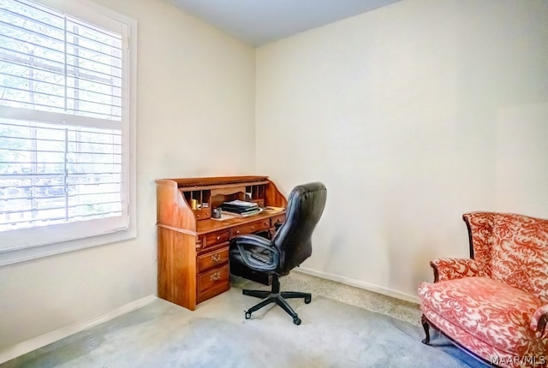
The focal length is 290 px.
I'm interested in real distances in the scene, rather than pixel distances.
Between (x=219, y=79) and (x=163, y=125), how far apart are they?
0.94 meters

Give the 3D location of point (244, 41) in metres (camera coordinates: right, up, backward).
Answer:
(-0.36, 1.72, -3.46)

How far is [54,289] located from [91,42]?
70.7 inches

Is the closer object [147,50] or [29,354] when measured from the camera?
[29,354]

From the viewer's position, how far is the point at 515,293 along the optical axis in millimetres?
1765

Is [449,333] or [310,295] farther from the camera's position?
[310,295]

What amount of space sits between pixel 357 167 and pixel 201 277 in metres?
1.82

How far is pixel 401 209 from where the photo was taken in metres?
2.69

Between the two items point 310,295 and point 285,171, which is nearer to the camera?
point 310,295

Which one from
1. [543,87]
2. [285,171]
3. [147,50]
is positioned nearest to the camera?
[543,87]

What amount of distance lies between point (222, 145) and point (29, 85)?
1756 millimetres

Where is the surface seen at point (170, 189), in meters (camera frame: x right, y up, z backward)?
(-0.89, -0.05, -2.46)

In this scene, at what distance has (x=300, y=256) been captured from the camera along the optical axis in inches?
90.0

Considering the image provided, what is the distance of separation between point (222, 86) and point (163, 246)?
1.85m

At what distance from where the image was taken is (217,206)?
3.04m

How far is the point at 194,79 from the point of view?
115 inches

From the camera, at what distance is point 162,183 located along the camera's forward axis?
8.32 ft

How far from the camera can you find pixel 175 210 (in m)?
2.43

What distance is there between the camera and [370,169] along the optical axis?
2.85 meters

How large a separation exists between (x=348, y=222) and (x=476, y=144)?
131 cm

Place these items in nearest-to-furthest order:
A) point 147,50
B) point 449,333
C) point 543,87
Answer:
point 449,333
point 543,87
point 147,50

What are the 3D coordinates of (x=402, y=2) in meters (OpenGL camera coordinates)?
(1.16, 1.63, -2.58)

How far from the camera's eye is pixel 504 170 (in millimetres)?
2207
